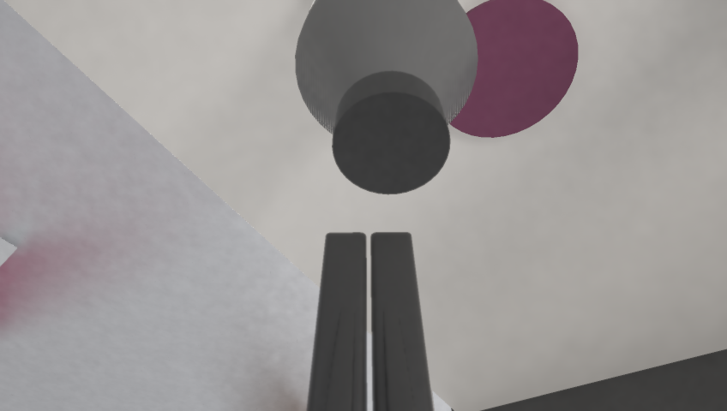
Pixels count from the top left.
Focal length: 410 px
From the TCP, which is closer: the bottle at (387, 106) or the coaster at (517, 66)? Answer in JSON.
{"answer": "bottle"}
fingertips—the spot at pixel (573, 325) distance? I need it in cm. Answer in JSON.
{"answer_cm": 42.0}
In which lateral direction, left or right, does the spot at pixel (553, 88) sit relative to the gripper? Answer in JSON.
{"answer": "right"}
Could you work out how far sideways the hand must move to line up with the spot at pixel (608, 136)? I need it in cm. Answer in JSON. Use signs: + is right.
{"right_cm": 16.9}
What depth does the camera see the spot at pixel (553, 88) at? I need it in cm. Answer in JSON.
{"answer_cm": 26.1}
Checking: how far is the spot at pixel (608, 136) from my camera right now? I need it in cm. Answer in JSON.
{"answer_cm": 28.6}
